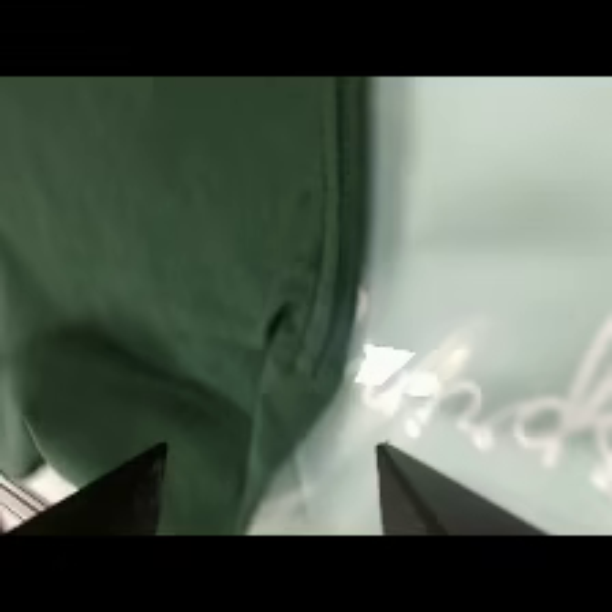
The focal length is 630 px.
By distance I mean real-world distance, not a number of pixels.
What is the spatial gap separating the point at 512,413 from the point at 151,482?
9.7cm

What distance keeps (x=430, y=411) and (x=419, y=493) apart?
22 mm

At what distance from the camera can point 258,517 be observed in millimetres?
255

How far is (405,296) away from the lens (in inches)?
6.01

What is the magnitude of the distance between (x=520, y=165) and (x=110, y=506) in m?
0.11

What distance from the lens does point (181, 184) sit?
0.616ft

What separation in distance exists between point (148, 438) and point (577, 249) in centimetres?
16.6

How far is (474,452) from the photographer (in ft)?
0.54

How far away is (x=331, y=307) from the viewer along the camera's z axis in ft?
0.56

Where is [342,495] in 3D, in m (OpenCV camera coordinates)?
(0.026, 0.052, 0.210)

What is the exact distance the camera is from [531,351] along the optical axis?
5.40 inches

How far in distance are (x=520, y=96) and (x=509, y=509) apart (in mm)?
103

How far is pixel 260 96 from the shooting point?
0.15 metres

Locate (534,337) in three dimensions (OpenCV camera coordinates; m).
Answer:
(0.058, -0.001, 0.135)

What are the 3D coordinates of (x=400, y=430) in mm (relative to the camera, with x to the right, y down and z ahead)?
(38, 25, 177)

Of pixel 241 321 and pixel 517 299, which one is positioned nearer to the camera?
pixel 517 299

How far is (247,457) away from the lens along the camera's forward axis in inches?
8.89

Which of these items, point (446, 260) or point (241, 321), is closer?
point (446, 260)

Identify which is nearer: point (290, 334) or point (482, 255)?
point (482, 255)

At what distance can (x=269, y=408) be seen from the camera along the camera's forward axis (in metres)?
0.21

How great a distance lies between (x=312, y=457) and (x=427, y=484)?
0.06m
